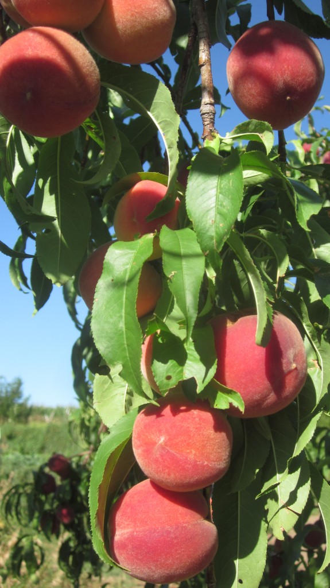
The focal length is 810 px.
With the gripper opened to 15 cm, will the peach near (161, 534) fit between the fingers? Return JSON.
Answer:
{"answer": true}
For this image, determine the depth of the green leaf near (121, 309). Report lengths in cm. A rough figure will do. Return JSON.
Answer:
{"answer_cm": 50}
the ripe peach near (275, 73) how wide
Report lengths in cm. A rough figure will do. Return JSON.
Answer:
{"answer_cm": 8}
